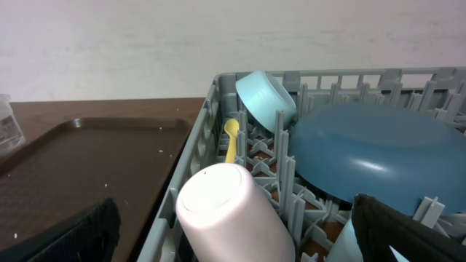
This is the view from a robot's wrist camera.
[request] Determine how far the end effector tips are from the pink cup at x=226, y=211. I need it in mm. Number only.
[reply] 47
